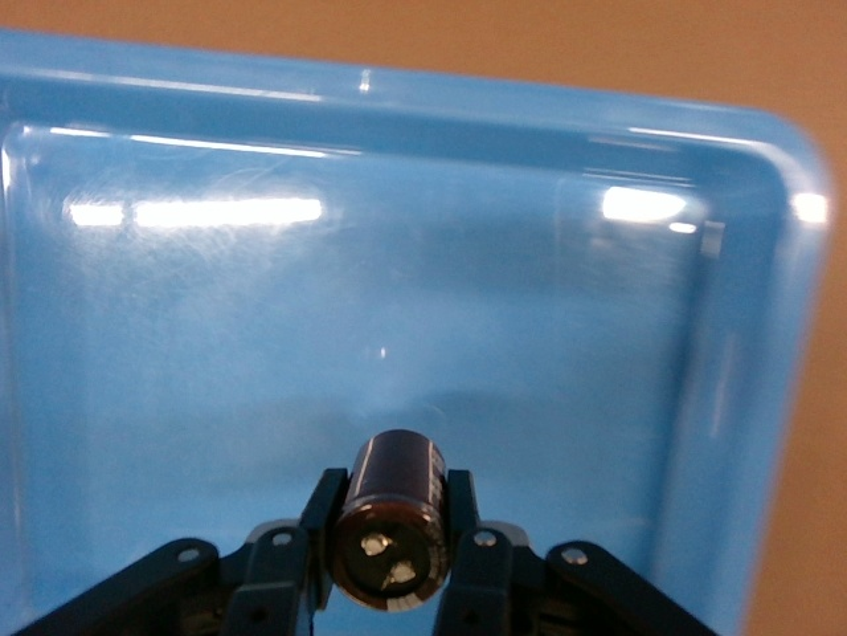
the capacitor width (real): 28 millimeters.
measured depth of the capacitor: 123 millimeters.
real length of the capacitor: 50 millimeters.
